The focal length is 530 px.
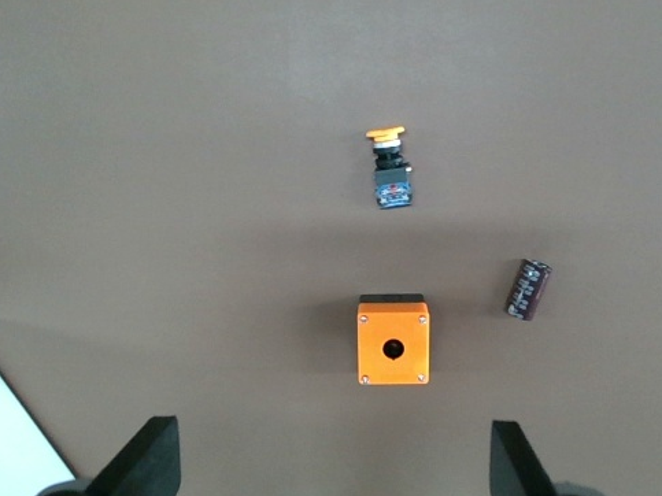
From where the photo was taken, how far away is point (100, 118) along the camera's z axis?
57.3cm

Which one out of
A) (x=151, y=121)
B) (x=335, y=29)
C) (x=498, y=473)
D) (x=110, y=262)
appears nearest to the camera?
(x=498, y=473)

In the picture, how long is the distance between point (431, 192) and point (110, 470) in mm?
472

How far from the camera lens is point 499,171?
545mm

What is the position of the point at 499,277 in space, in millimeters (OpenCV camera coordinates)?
(186, 32, 571)

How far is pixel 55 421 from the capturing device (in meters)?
0.661

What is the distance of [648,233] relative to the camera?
0.544m

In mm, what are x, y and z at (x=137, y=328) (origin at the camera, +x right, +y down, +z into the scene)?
(-219, 91, 624)

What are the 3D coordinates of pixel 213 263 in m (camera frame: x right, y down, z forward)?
(-0.129, 0.017, 0.598)

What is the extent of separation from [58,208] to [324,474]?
1.414 feet

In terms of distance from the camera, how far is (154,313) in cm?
61.8

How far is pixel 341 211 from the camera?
571 mm

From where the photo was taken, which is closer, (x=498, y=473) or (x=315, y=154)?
(x=498, y=473)

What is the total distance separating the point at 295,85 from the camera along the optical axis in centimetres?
54.6

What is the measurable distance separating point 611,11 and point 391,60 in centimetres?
22.4

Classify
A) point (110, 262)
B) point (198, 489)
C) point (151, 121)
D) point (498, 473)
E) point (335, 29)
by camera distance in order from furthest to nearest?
point (198, 489) > point (110, 262) > point (151, 121) > point (335, 29) > point (498, 473)

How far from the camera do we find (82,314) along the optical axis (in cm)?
62.6

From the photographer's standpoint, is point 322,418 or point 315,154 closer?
point 315,154

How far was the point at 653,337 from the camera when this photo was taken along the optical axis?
57.0 centimetres

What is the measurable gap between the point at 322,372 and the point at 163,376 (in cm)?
18.6

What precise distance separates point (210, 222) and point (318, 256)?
4.84 inches

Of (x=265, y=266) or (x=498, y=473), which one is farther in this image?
(x=265, y=266)

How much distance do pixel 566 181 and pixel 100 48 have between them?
1.647 feet
